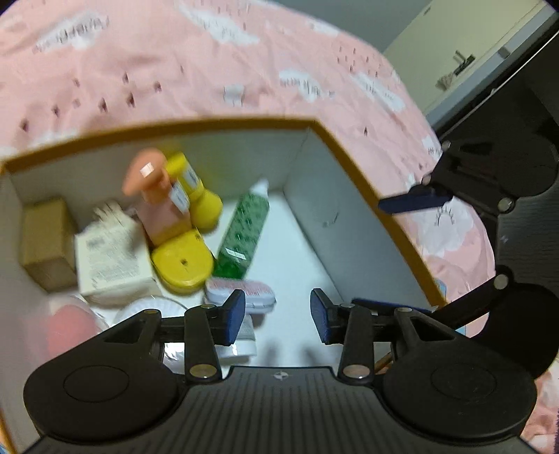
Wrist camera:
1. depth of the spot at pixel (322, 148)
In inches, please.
9.9 inches
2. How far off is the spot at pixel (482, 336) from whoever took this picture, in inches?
3.3 inches
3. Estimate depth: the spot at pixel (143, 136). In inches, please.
6.7 inches
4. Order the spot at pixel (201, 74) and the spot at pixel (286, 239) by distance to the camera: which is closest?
the spot at pixel (286, 239)
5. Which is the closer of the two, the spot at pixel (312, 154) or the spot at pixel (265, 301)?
the spot at pixel (265, 301)
